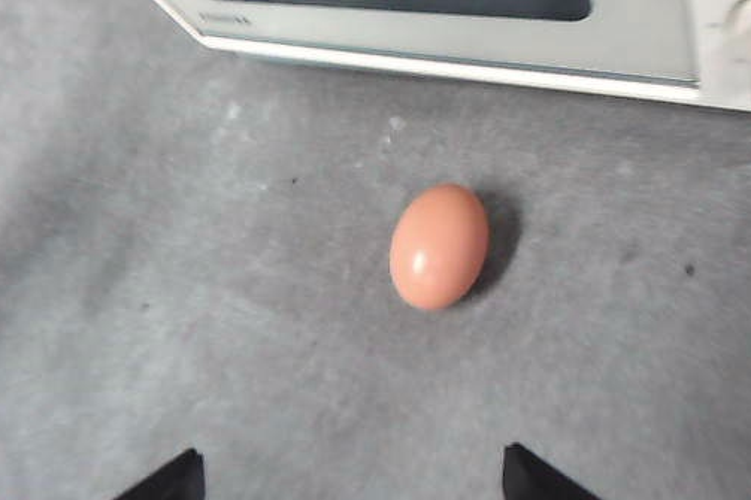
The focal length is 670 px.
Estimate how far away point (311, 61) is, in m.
0.39
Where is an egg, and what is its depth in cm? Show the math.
Pixel: (441, 235)
Edges: (410, 303), (467, 189)
Span in pixels = √((467 - 410)² + (303 - 189)²) = 127 px
Real span ≈ 5.7 cm
Distance from the camera = focal length · real span / span in pixels = 670 · 5.7 / 127 = 30.1 cm
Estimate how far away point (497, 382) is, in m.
0.30
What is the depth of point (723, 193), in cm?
27.8
